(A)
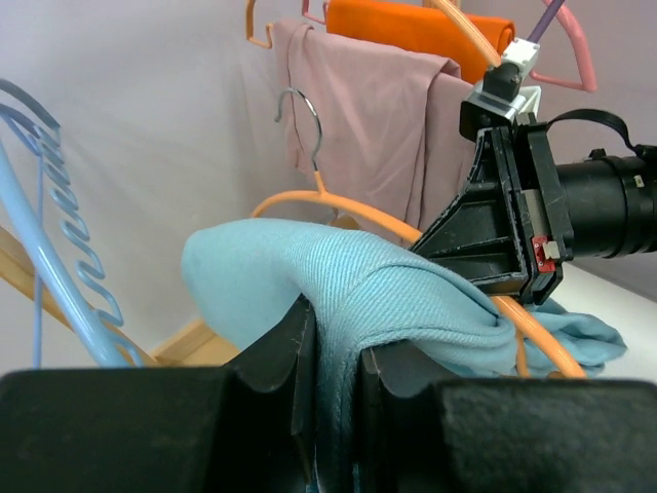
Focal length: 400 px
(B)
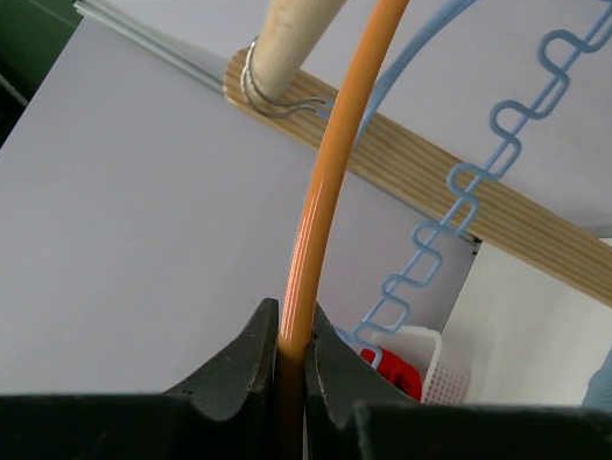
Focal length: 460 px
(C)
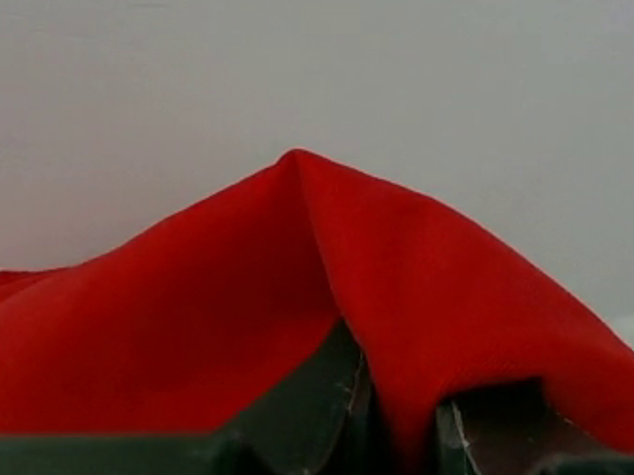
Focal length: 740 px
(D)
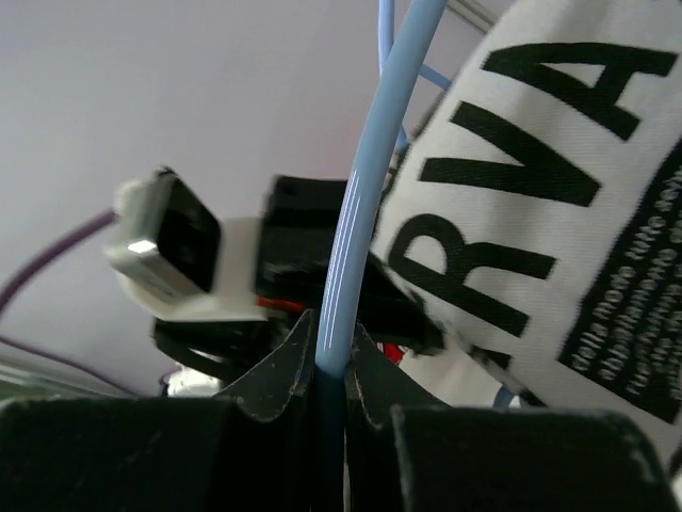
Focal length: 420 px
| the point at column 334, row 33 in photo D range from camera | 78 centimeters |
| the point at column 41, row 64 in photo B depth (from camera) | 226 centimeters |
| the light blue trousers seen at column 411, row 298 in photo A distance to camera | 10 centimeters |
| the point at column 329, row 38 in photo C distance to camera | 29 centimeters |
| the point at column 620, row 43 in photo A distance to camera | 49 centimeters |
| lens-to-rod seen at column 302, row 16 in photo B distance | 19 centimeters |
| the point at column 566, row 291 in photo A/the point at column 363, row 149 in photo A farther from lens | The point at column 566, row 291 in photo A |
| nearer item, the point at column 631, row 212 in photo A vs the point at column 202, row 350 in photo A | The point at column 631, row 212 in photo A |
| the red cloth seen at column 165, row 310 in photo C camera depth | 19 centimeters |
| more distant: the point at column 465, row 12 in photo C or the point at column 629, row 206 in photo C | The point at column 629, row 206 in photo C |
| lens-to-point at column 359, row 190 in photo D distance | 9 centimeters |
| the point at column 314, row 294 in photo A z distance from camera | 11 centimeters |
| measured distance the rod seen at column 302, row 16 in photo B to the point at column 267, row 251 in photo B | 76 centimeters |
